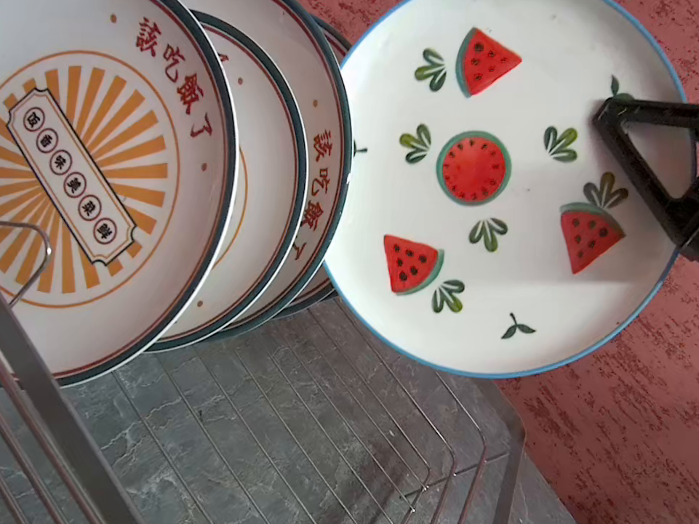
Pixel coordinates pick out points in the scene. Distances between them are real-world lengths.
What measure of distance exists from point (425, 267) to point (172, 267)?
0.144 metres

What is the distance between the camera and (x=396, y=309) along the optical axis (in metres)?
0.288

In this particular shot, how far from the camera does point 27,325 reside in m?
0.223

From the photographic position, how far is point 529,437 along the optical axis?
2.381 ft

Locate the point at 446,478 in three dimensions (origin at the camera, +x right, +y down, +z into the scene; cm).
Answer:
(9.6, 20.0, 46.8)

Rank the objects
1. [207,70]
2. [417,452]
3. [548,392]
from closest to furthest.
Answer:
[207,70], [417,452], [548,392]

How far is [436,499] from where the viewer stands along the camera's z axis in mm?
434

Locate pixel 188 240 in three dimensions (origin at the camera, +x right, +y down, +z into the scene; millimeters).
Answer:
(-69, -8, 215)

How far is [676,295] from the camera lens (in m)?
0.636

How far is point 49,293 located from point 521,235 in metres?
0.243

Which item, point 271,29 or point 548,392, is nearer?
point 271,29

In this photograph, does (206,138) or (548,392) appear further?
(548,392)

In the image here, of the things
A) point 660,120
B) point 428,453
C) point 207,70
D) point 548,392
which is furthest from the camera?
point 548,392

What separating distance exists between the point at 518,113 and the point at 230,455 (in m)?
0.264

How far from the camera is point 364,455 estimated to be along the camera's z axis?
406 mm

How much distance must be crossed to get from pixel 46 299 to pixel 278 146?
13.0 cm

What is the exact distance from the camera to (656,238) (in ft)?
0.853

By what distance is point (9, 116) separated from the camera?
0.242m

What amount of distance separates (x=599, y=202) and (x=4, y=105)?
307mm

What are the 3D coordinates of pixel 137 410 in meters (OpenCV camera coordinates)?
(-0.116, 0.077, 0.270)

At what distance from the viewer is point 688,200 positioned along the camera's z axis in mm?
230

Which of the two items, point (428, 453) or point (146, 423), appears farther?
point (428, 453)

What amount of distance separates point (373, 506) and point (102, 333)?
252mm
